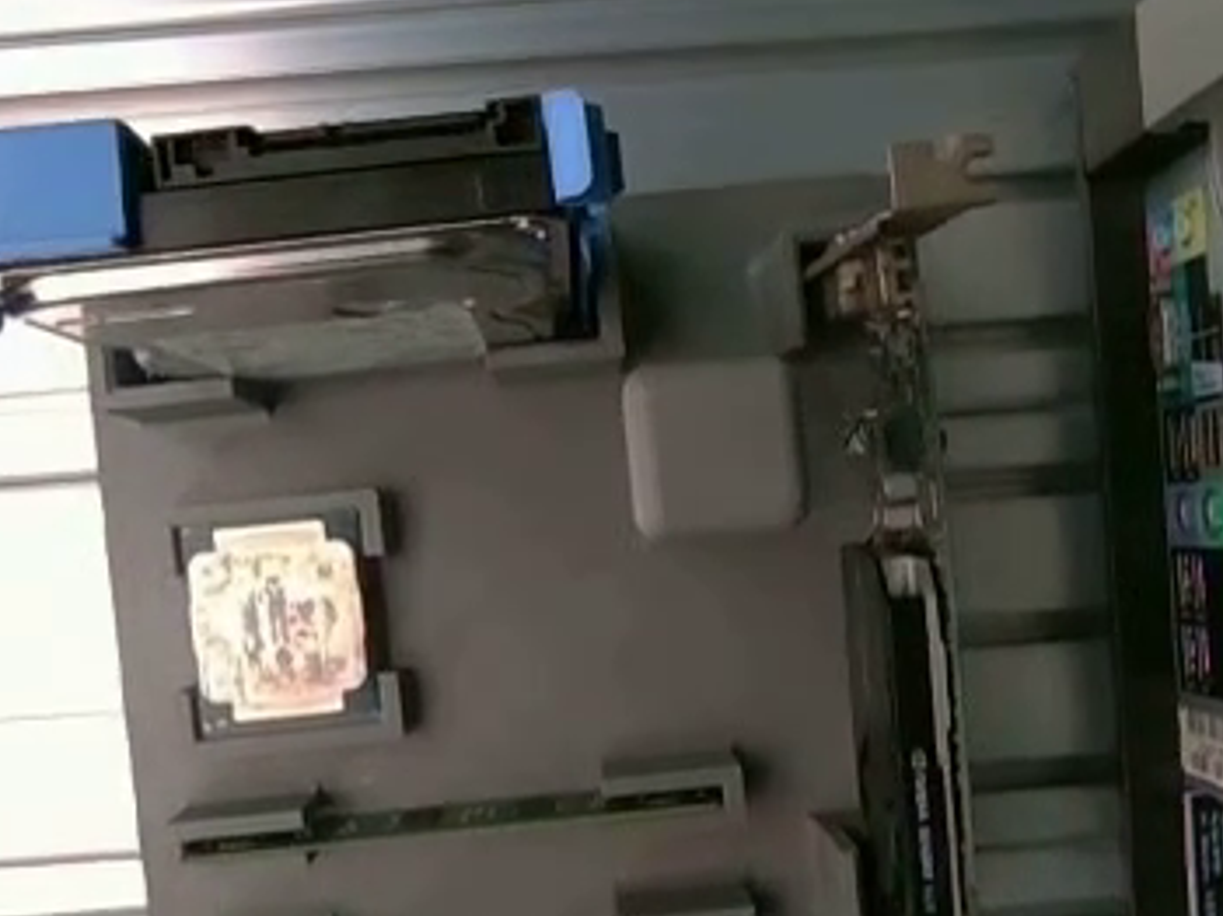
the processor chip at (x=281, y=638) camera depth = 35 centimeters.
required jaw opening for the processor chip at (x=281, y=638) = 4 centimeters.
